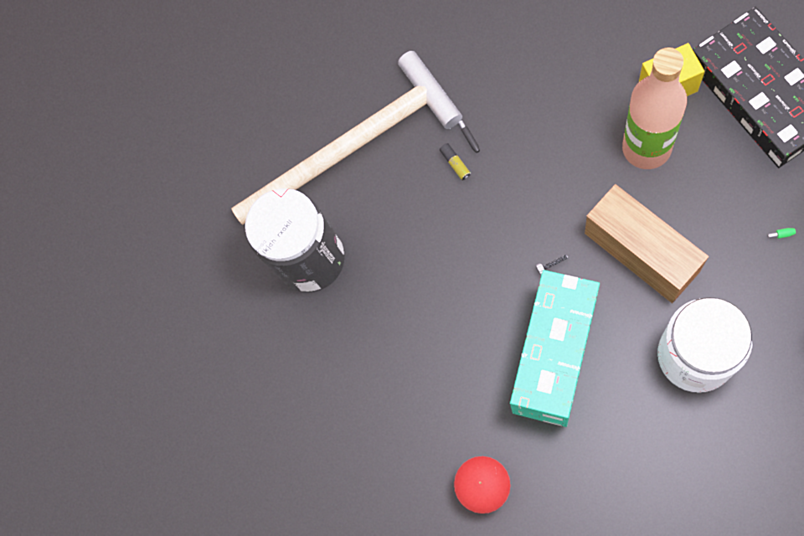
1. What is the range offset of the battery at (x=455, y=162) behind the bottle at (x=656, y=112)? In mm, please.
168
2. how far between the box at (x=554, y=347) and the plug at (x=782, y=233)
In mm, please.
317
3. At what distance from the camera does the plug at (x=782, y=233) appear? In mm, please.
1192
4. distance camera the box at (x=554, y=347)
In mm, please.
1114
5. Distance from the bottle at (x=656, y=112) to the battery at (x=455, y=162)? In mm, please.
270
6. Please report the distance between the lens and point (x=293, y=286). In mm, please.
1236
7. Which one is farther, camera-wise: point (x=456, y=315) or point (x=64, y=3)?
point (x=64, y=3)
